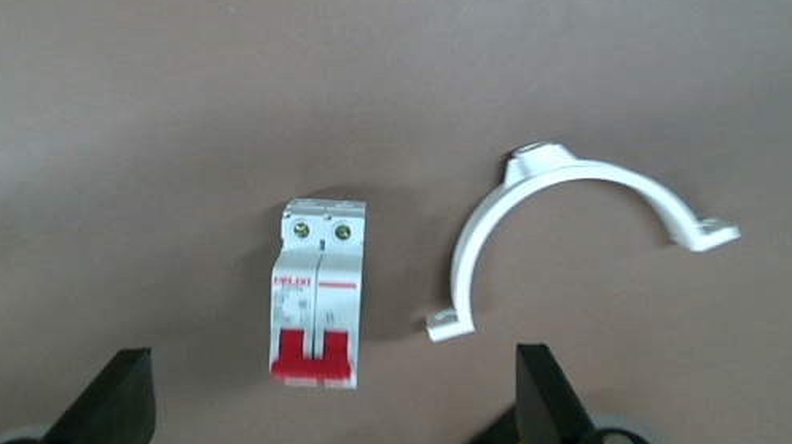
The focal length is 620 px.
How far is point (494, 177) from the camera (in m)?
0.303
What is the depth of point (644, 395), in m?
0.317
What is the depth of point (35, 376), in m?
0.318
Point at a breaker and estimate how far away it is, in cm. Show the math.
Position in the image: (316, 272)
Endpoints: (271, 290), (361, 295)
Size in the image = √((361 - 271)² + (295 - 290)²) = 90 px
Actual size ≈ 3.7 cm
Distance from the camera = focal length × actual size / size in the image = 620 × 3.7 / 90 = 25.5 cm
